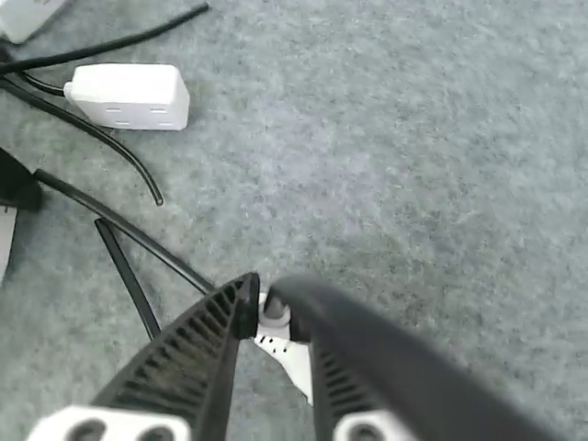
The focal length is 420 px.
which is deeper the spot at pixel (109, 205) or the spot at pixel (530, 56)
the spot at pixel (530, 56)
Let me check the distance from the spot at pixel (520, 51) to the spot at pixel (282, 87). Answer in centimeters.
approx. 15.1 cm
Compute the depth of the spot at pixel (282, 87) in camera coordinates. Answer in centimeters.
approx. 23.7 cm
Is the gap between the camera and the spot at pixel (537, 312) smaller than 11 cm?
no
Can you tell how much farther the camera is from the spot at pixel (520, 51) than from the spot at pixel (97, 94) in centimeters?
approx. 5.8 cm
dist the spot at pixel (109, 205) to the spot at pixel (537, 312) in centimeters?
approx. 21.7 cm
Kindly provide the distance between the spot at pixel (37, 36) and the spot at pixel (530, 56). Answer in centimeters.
approx. 29.4 cm
